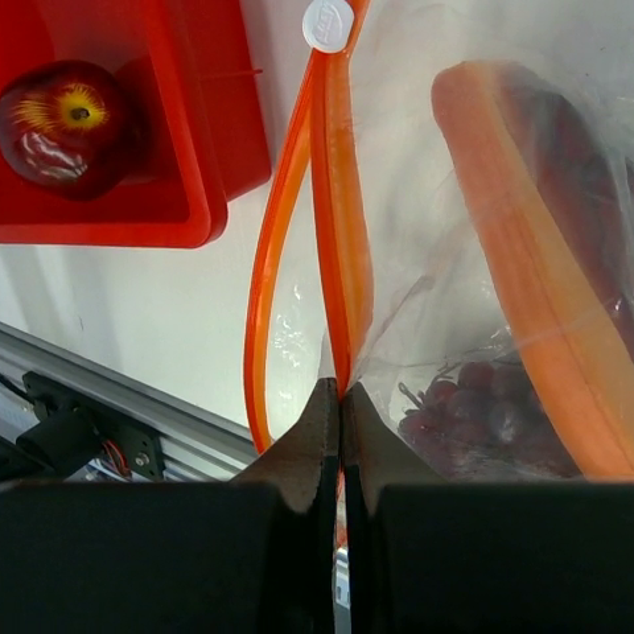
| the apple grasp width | 7.5 centimeters |
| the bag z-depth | 21.2 centimeters |
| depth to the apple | 27.3 centimeters |
